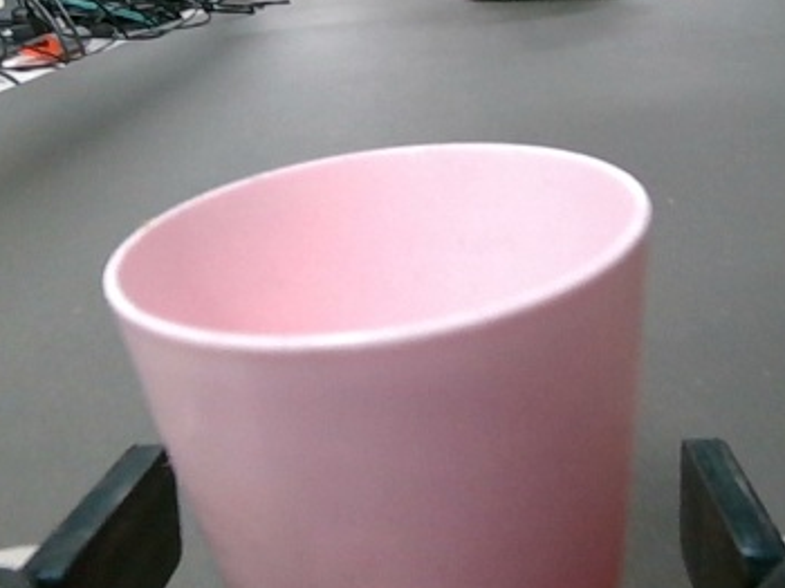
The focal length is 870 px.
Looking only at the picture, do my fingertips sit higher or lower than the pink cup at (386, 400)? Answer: lower
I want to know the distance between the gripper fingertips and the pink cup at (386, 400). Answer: 8.3 cm
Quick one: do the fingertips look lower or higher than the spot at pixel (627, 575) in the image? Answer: higher
